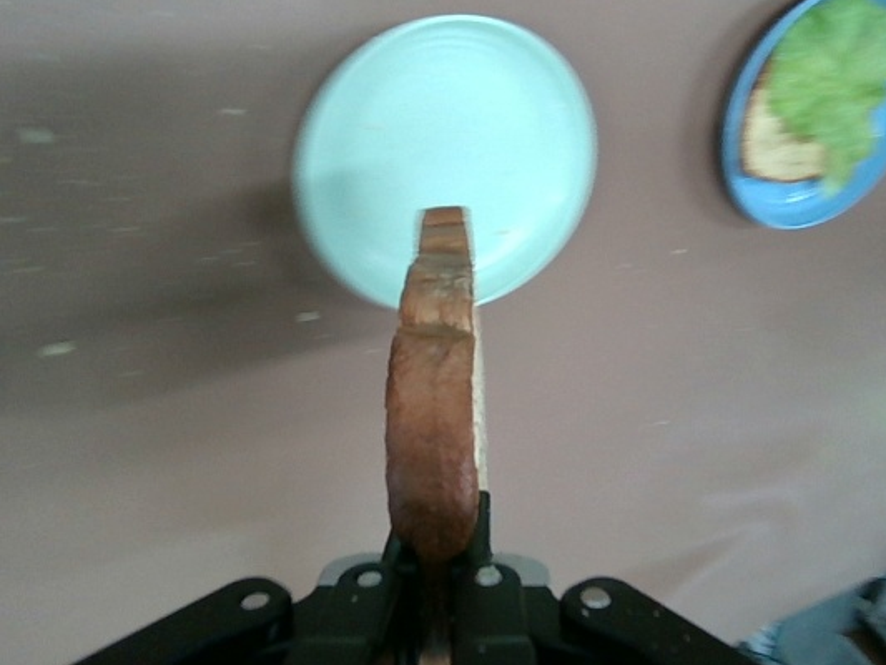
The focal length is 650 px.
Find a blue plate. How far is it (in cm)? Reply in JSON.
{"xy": [454, 110], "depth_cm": 42.2}
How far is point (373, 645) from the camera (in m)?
0.09
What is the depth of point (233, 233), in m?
0.41
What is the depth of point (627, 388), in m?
0.60
